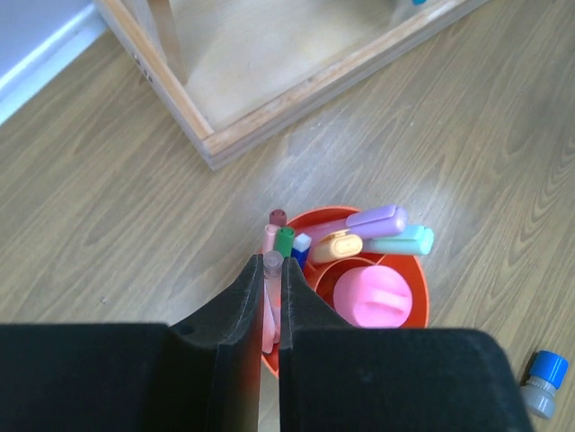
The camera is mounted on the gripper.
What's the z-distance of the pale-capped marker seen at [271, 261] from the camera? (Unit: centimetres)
Close to 14.1 cm.

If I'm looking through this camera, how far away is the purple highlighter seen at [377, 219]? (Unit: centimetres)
Estimated at 26.6 cm.

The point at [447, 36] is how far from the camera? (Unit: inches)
17.7 in from the camera.

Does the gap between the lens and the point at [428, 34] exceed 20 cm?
yes

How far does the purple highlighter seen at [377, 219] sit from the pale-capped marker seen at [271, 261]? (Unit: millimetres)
About 146 mm.

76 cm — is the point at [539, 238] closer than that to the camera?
yes

